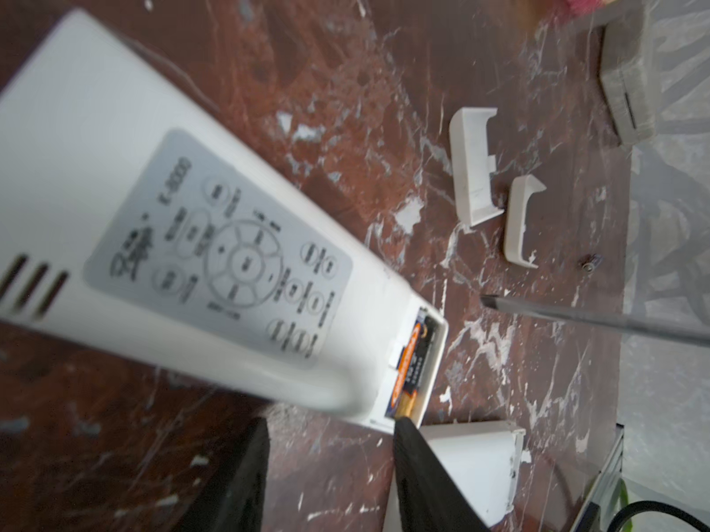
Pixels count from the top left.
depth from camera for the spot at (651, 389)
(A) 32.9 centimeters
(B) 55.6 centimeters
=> (B) 55.6 centimeters
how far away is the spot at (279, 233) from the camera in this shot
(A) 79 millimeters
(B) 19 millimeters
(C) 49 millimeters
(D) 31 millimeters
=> (A) 79 millimeters
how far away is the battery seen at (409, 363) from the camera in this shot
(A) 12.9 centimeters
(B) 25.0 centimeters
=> (A) 12.9 centimeters
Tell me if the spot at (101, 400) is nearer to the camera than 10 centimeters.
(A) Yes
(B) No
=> (A) Yes
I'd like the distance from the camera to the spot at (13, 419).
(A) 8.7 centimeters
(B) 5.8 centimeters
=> (B) 5.8 centimeters
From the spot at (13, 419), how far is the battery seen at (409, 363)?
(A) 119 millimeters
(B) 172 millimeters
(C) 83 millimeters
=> (A) 119 millimeters
